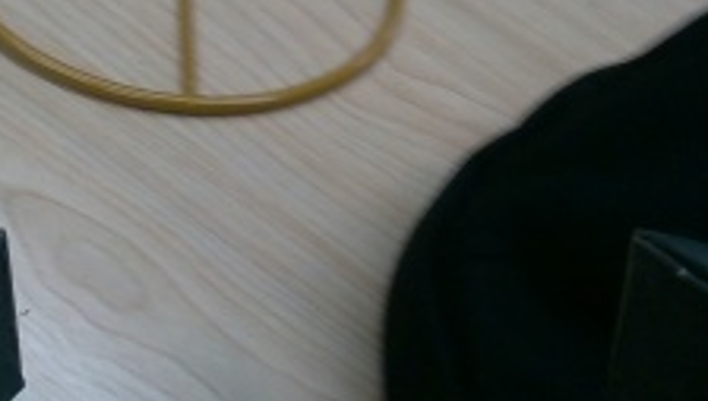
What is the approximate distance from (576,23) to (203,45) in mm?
145

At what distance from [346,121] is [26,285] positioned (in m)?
0.103

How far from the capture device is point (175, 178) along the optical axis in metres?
0.177

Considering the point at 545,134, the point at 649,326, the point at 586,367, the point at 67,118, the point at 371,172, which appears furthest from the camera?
the point at 371,172

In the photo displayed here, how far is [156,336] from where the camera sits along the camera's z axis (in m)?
0.150

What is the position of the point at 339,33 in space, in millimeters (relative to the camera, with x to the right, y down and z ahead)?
(-5, -55, 230)

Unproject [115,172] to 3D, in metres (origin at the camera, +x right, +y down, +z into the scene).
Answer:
(-0.062, -0.007, 0.172)

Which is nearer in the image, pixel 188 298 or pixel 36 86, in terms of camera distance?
pixel 188 298

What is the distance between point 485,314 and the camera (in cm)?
13.2

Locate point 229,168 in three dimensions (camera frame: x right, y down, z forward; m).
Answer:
(-0.034, -0.009, 0.184)

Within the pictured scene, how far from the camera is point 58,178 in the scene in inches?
6.52

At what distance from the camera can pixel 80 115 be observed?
179 millimetres

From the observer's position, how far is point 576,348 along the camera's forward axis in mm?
130

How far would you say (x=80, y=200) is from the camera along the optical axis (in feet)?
0.538

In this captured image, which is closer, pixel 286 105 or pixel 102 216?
pixel 102 216

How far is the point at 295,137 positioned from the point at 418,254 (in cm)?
6.5

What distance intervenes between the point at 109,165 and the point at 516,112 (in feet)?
0.432

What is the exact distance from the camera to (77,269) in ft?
0.503

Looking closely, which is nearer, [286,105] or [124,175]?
[124,175]

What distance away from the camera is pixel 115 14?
0.672 feet

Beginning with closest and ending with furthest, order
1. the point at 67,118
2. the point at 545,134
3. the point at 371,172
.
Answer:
the point at 545,134 → the point at 67,118 → the point at 371,172

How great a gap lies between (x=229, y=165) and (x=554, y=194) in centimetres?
8.7
